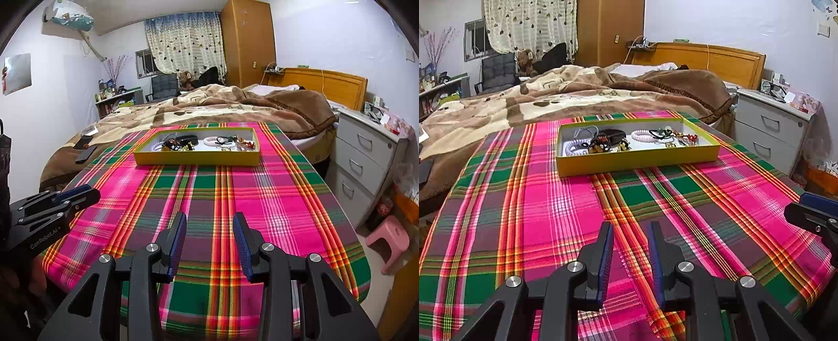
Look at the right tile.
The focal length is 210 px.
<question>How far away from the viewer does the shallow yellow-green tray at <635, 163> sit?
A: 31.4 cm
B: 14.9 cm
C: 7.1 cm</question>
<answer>A</answer>
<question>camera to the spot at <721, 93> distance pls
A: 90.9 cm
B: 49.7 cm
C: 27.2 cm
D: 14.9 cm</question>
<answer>A</answer>
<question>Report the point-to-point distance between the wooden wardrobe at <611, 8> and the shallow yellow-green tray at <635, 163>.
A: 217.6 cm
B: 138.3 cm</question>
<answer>A</answer>
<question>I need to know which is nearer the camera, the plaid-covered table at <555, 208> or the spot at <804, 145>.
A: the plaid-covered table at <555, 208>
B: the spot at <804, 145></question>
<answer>A</answer>
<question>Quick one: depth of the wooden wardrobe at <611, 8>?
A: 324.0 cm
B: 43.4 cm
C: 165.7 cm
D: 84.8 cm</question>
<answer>C</answer>
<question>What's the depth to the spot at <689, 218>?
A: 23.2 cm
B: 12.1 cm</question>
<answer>A</answer>
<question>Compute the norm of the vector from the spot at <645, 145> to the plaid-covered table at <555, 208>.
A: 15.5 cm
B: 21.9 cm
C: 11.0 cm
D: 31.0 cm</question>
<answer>B</answer>
